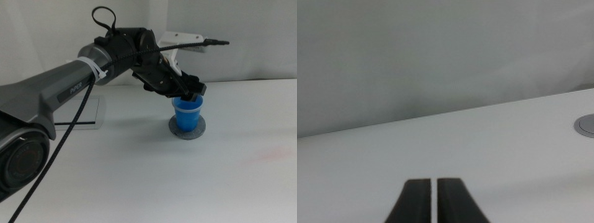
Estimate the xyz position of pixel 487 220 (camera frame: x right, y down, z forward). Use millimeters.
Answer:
(9, 23, 95)

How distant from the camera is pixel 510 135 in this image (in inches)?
20.99

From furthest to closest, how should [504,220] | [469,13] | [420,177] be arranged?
1. [469,13]
2. [420,177]
3. [504,220]

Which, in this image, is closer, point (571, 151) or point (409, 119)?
point (571, 151)

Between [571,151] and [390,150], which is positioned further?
[390,150]

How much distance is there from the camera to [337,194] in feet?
1.55

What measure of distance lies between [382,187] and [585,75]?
0.35m

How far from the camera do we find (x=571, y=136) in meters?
0.51

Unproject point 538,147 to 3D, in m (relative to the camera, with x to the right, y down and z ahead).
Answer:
(0.102, 0.039, 0.501)

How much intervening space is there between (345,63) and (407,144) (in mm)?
138

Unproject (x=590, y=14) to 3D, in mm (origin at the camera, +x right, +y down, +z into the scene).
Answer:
(198, -133, 620)

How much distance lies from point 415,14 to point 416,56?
5.8 cm

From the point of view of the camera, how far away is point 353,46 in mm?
572

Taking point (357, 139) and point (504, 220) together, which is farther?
point (357, 139)

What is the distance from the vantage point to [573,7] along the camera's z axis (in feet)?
2.00

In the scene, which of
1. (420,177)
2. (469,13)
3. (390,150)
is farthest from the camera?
(469,13)

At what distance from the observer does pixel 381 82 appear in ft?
1.97

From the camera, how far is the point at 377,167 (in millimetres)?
510

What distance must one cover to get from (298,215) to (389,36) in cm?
25.0

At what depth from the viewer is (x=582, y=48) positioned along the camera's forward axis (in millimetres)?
640

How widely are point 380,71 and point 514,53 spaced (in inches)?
7.35

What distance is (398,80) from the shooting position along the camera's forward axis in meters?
0.60

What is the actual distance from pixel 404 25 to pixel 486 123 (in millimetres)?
163
